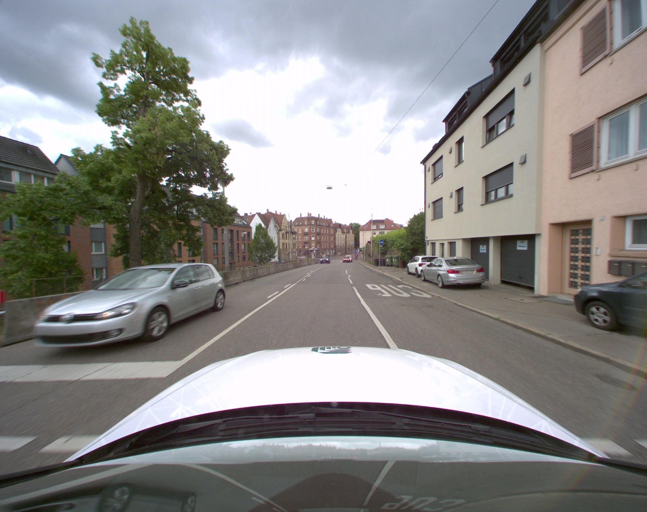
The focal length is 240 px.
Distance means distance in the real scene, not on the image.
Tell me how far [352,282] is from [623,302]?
1028cm

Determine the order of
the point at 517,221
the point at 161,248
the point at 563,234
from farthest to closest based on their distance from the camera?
the point at 161,248, the point at 517,221, the point at 563,234

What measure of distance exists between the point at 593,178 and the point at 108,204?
17658 millimetres

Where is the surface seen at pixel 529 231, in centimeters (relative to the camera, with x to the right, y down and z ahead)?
(753, -85, 904)

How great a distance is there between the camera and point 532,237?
9702 millimetres

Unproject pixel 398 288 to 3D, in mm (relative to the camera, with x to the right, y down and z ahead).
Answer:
(3289, 1562, 11336)

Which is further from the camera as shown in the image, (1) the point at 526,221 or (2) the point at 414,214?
(2) the point at 414,214

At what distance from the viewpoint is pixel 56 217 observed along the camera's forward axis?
946 cm

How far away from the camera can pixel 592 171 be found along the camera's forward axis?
22.6 ft

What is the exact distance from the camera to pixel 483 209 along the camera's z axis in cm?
1200

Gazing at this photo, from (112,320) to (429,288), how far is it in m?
11.0

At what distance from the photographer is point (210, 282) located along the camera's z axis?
6678 mm

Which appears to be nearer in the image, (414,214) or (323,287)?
(323,287)

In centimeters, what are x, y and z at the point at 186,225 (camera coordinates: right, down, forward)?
(-890, -179, 1526)

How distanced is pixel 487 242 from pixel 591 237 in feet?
19.5

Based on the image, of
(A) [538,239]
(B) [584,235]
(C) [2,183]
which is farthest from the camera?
(C) [2,183]

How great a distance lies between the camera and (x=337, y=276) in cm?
1822

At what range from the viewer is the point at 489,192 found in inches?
479

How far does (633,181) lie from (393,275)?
12.3 meters

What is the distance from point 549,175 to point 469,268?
13.8 ft

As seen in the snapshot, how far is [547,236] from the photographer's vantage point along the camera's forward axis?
8.46 metres

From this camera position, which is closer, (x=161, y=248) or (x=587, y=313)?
(x=587, y=313)

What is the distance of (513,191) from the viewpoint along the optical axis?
9.93m
